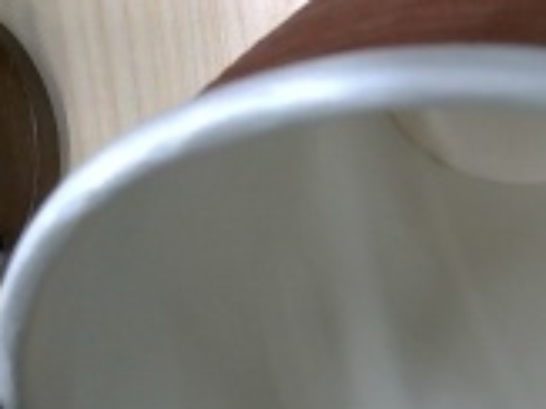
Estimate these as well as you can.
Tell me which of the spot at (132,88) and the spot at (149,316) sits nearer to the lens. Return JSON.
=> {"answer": "spot at (149,316)"}
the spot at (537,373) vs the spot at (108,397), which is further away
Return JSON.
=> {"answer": "spot at (537,373)"}
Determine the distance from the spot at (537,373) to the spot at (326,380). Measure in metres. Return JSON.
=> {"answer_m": 0.038}
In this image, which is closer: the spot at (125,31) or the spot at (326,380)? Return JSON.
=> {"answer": "spot at (326,380)"}
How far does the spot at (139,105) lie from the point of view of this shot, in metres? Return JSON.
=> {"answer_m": 0.245}
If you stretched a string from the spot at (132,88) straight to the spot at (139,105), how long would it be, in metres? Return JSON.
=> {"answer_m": 0.006}
